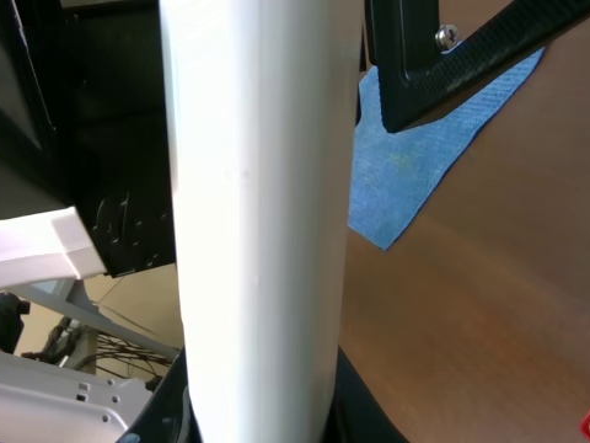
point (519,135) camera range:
44.8 cm
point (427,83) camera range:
11.6 cm
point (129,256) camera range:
22.3 cm
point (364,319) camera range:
46.2 cm
